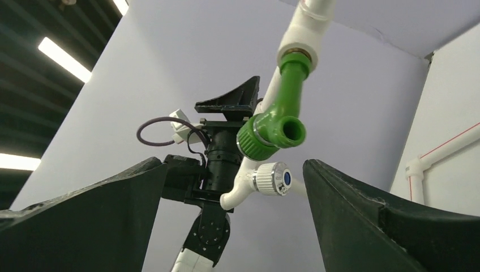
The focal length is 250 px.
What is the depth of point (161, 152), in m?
0.70
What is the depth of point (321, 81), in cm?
74.3
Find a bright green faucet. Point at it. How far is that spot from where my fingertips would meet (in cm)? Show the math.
Where the fingertips would meet: at (234, 164), depth ≈ 14.9 cm
Bright green faucet: at (272, 131), depth ≈ 17.1 cm
Forward = object depth − fingertip depth = 17.1 − 14.9 = 2.2 cm
Right of the fingertips ≈ 2.7 cm
Down from the fingertips ≈ -2.0 cm
Straight-line distance = √(forward² + right² + down²) = √(2.2² + 2.7² + (-2.0)²) = 4.0 cm
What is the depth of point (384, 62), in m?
0.77
